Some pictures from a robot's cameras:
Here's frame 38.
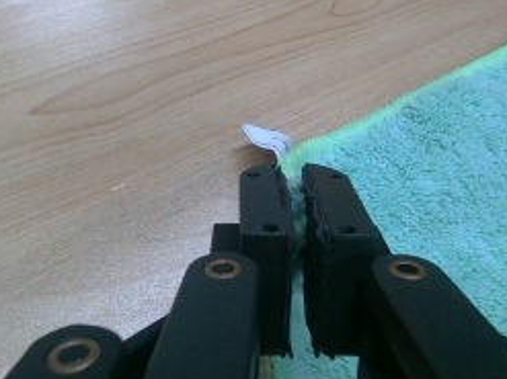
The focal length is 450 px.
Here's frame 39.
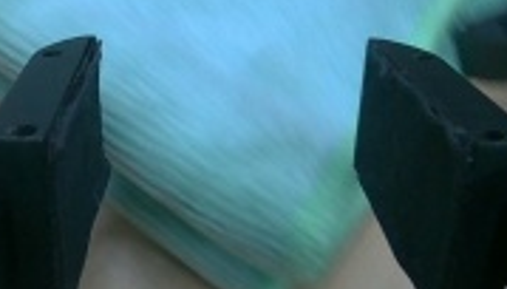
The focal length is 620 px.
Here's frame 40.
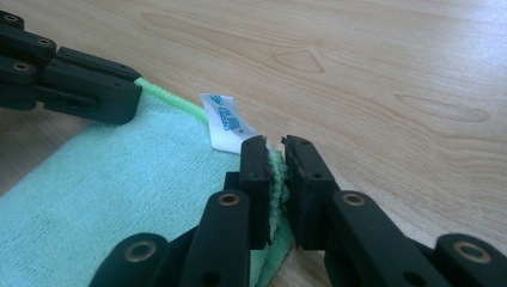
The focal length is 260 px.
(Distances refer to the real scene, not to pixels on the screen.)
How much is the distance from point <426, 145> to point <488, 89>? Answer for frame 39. around 10.6 cm
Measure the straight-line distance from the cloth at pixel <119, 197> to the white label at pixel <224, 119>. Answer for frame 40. around 5.1 cm
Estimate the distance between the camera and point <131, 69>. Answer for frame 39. around 11.6 cm
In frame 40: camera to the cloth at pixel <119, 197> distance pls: around 10.1 cm
